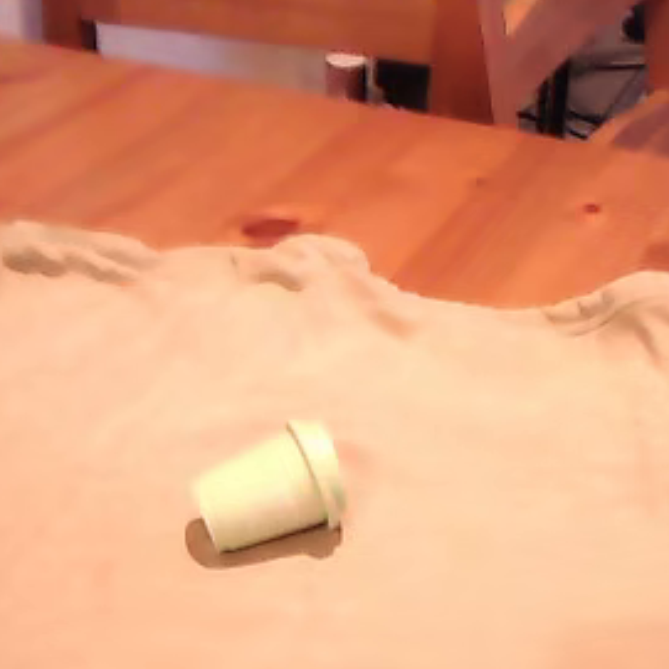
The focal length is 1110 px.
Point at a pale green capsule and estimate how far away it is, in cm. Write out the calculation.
Location: (270, 487)
Endpoints: (197, 502), (338, 468)
Apparent size = sqrt((338 - 197)**2 + (502 - 468)**2) = 145 px
Actual size ~ 4.3 cm
Distance from the camera = focal length * actual size / apparent size = 1110 * 4.3 / 145 = 32.9 cm
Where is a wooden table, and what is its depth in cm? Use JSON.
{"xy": [606, 183], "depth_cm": 54.3}
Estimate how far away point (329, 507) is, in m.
0.33
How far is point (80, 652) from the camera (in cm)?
31.1
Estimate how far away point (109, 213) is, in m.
0.52
